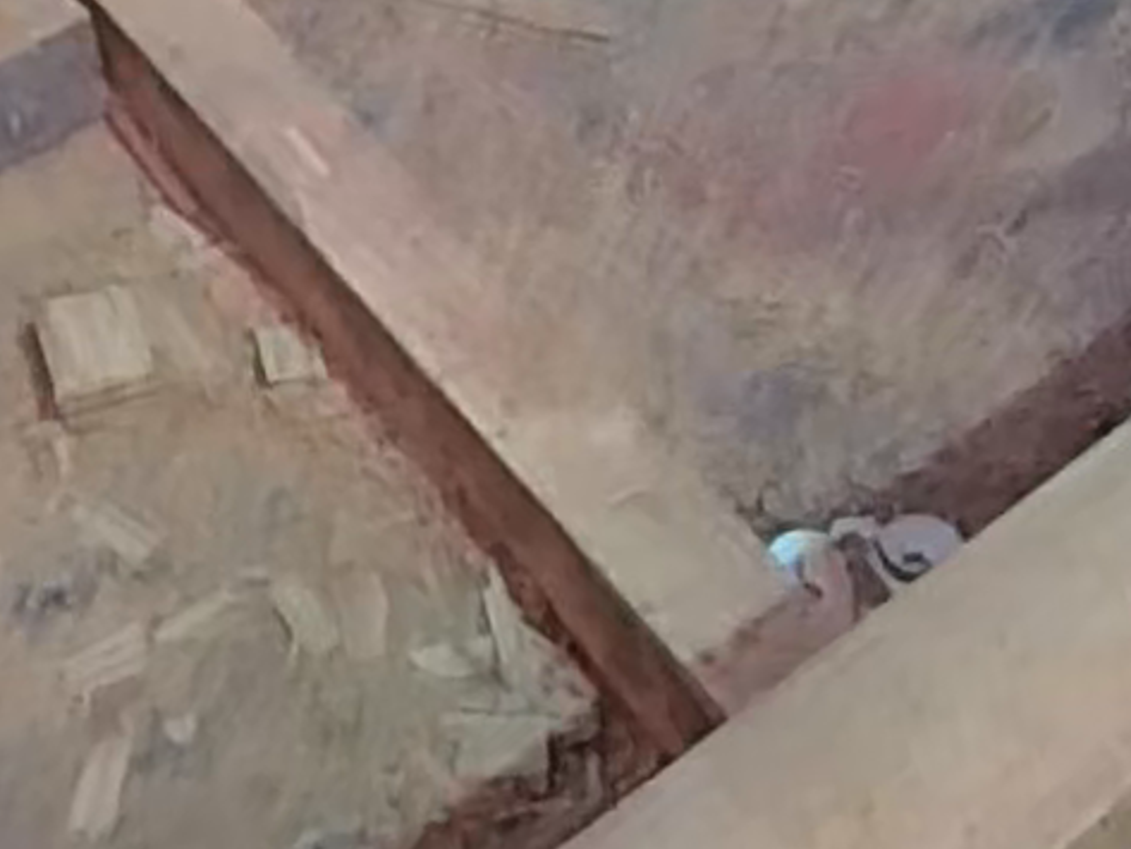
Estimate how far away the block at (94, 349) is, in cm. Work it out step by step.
Edges: (79, 291), (108, 402)
Real size ≈ 6.7 cm
Size in pixels = √((108 - 79)² + (402 - 291)²) = 115 px
Focal length ≈ 1850 px
Distance from the camera = focal length × real size / size in pixels = 1850 × 6.7 / 115 = 107.8 cm
